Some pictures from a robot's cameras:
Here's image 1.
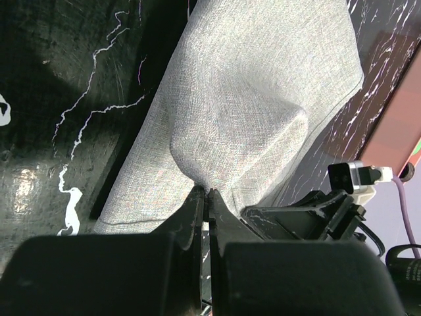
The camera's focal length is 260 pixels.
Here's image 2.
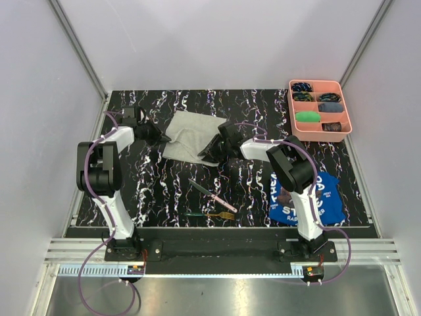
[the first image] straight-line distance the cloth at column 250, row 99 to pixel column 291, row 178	220 mm
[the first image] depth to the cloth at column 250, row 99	175 mm
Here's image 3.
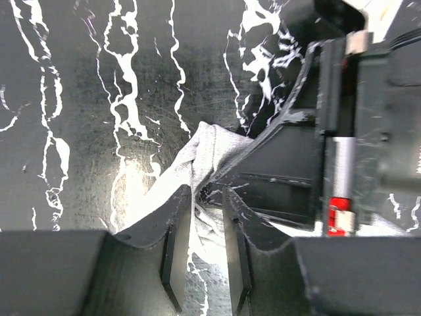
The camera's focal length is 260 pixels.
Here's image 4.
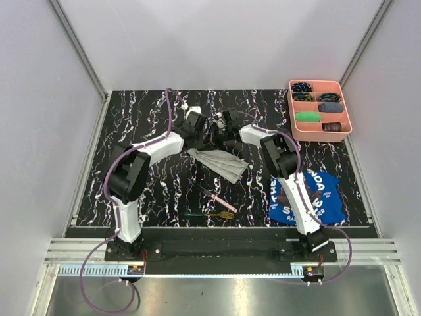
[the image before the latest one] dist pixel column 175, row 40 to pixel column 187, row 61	17 mm
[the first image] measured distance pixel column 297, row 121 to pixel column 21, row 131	167 mm
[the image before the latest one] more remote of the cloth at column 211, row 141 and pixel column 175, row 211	the cloth at column 211, row 141
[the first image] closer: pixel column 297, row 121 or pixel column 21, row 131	pixel column 21, row 131
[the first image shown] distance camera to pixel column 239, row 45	178 mm
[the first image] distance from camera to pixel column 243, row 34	176 mm
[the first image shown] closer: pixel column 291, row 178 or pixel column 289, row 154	pixel column 289, row 154
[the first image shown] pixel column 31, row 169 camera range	131 mm
